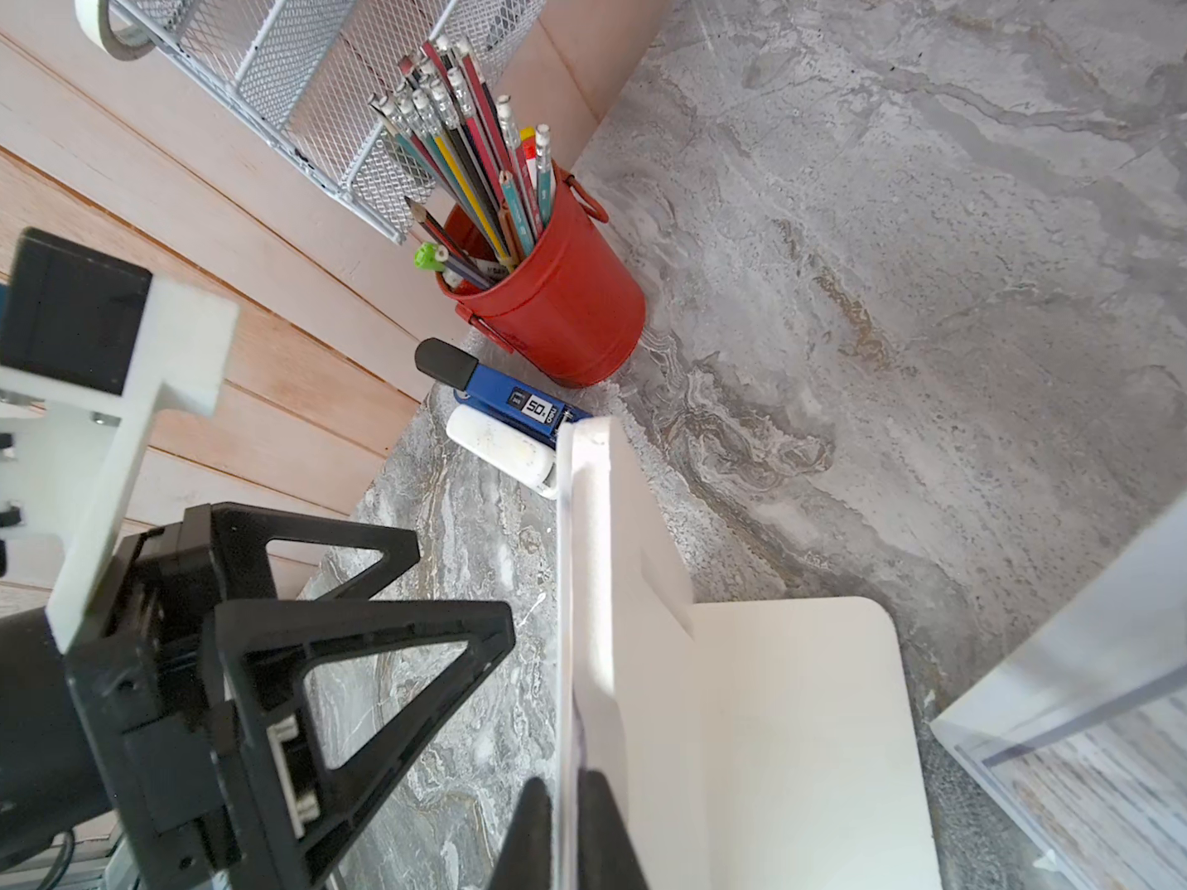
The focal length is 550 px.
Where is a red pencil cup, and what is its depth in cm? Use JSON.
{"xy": [564, 312], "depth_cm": 34.0}
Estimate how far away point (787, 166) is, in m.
0.36
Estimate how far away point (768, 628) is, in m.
0.29
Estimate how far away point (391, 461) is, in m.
0.52
